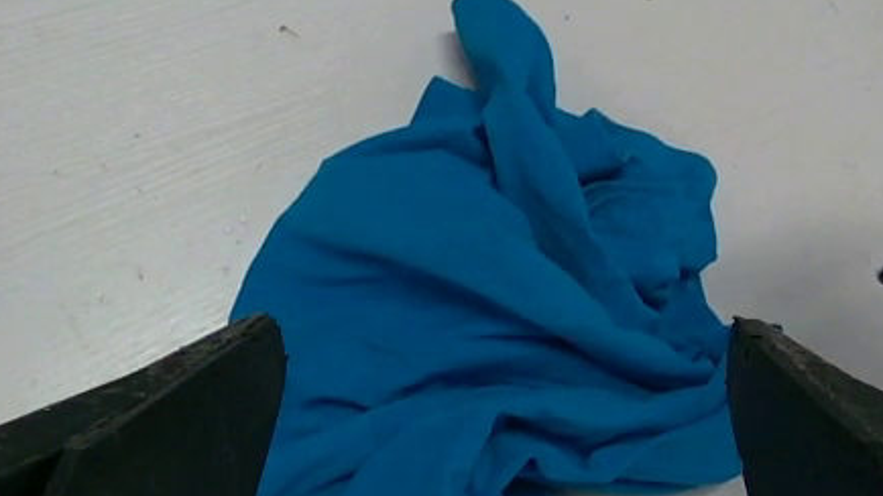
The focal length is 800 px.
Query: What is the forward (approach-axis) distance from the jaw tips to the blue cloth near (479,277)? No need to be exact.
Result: About 10cm.
